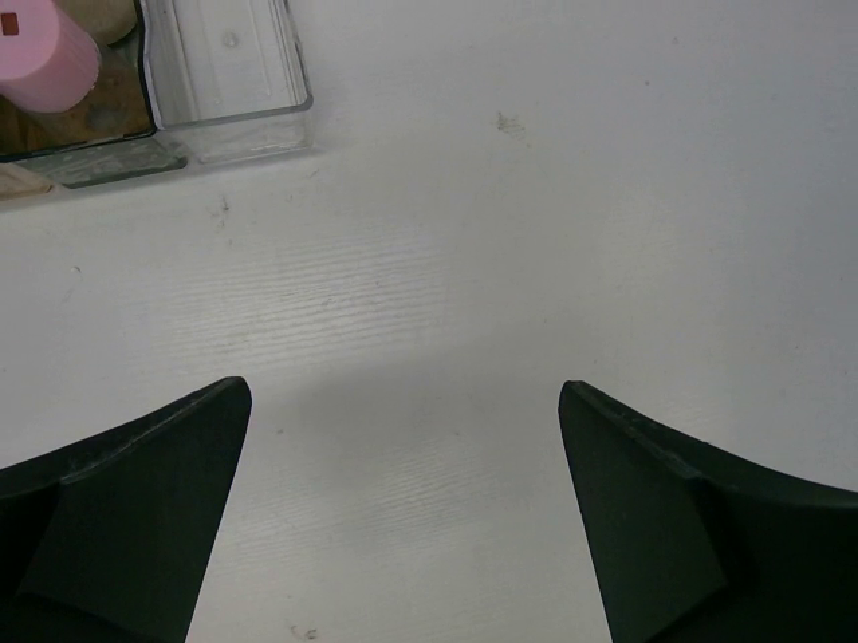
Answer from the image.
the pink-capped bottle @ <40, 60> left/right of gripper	left
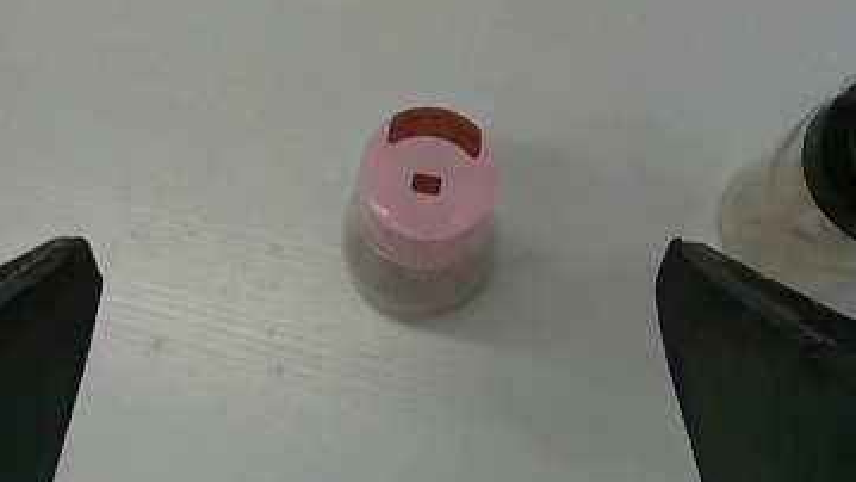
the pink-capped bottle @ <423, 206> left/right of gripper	right
